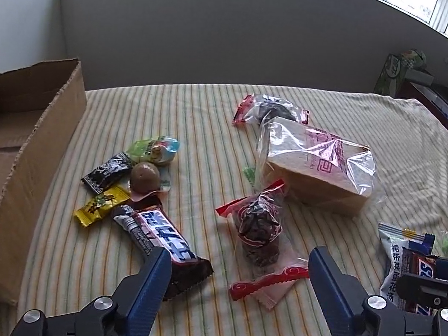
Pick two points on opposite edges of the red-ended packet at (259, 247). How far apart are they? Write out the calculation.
True span: about 7.6 cm
Edge pixels: (245, 197), (275, 304)
Apparent span = sqrt((275 - 245)^2 + (304 - 197)^2) = 111 px
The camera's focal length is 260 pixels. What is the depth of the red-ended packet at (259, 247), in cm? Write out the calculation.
Depth = focal length * true span / apparent span = 260 * 7.6 / 111 = 17.8 cm
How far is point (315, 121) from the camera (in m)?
0.33
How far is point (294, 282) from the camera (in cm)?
17.3
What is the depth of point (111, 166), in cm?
21.2
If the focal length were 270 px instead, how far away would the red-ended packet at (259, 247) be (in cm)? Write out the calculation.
Depth = focal length * true span / apparent span = 270 * 7.6 / 111 = 18.5 cm
